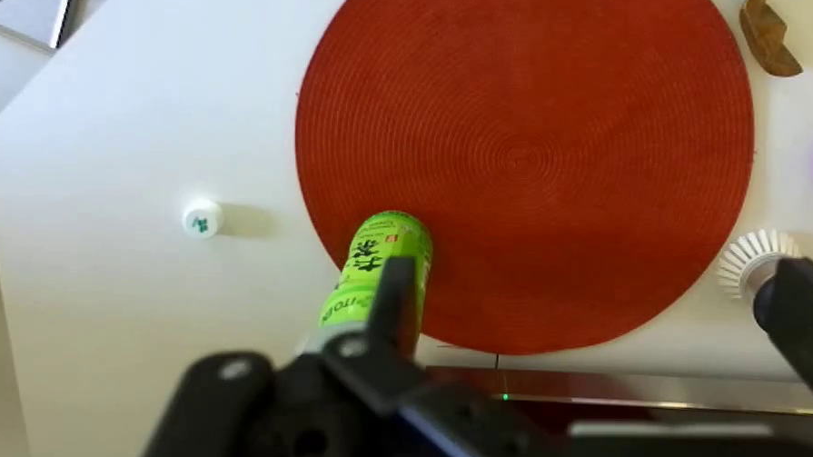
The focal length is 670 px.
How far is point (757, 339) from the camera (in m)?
0.610
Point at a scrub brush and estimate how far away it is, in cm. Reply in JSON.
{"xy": [756, 251], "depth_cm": 56.8}
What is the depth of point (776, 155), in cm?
55.1
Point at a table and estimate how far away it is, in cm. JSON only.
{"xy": [115, 333], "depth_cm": 61.9}
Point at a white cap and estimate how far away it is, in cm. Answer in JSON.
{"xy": [202, 219], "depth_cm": 56.3}
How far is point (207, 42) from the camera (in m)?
0.524
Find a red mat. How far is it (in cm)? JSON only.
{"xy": [524, 60], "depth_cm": 52.4}
